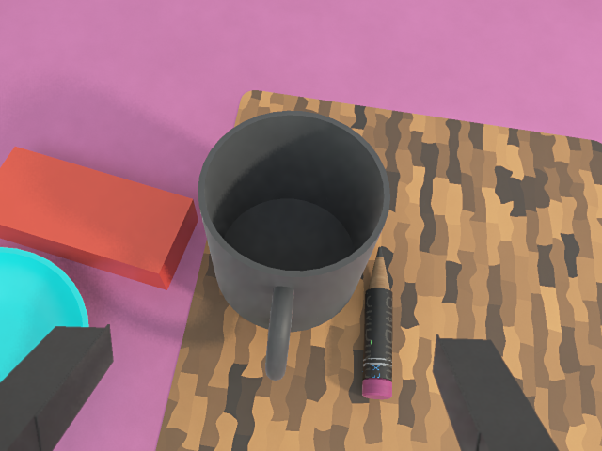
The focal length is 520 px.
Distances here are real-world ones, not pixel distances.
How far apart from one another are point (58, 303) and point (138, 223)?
0.063 metres

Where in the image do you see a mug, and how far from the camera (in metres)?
[291, 221], 0.341 metres

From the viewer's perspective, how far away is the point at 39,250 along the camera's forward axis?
0.325 m

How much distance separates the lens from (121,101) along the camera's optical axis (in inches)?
15.00

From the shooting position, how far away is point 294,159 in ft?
1.004

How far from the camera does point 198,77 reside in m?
0.395

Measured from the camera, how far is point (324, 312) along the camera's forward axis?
291 millimetres

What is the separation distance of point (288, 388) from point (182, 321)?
0.242 feet

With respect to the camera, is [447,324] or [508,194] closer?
[447,324]

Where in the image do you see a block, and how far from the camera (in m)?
(94, 217), 0.307 m

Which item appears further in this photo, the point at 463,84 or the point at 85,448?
the point at 463,84

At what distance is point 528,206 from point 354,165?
150 mm

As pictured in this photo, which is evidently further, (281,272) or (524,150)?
(524,150)

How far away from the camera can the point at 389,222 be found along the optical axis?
13.75 inches

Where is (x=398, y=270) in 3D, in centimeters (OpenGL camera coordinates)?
(6.2, -2.8, -33.4)

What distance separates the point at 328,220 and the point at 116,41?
222 mm

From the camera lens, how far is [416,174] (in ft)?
1.206

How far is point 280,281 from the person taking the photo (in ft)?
0.775

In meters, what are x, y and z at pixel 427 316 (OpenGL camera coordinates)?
(0.078, -0.056, -0.322)

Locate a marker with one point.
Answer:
(378, 334)
